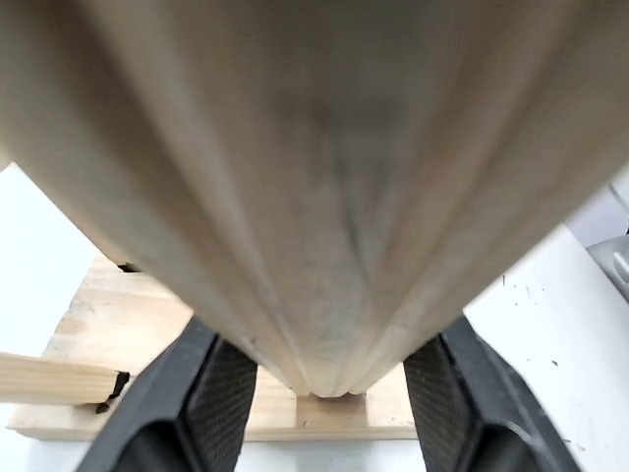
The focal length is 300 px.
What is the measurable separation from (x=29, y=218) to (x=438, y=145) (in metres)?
0.352

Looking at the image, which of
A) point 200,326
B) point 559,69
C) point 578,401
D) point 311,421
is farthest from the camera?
point 578,401

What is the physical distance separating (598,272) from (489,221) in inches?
9.23

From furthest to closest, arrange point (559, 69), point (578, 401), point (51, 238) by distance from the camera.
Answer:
1. point (51, 238)
2. point (578, 401)
3. point (559, 69)

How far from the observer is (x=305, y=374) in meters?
0.083

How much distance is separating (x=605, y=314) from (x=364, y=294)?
0.713 ft

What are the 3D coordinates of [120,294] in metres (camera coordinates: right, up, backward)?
(-0.115, -0.020, -0.168)

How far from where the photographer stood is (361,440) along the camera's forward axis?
13.2cm

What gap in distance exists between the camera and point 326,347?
0.068 meters

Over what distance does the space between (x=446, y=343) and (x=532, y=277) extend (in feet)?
0.598

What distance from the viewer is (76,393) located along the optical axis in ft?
0.395

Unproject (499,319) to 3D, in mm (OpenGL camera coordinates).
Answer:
(110, -37, -188)

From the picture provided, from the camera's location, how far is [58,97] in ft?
0.103

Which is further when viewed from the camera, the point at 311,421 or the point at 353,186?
the point at 311,421

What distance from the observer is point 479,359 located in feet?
0.202

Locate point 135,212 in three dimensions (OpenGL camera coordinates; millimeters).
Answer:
(-25, 6, -39)

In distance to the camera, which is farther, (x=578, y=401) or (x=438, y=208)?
(x=578, y=401)

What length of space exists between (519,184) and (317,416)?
0.391 ft

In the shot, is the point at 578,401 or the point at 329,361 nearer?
the point at 329,361

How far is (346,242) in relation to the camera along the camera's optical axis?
46 mm

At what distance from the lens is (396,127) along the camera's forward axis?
0.036 meters

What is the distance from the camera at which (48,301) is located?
20.9 cm

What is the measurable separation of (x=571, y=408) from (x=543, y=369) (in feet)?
0.072
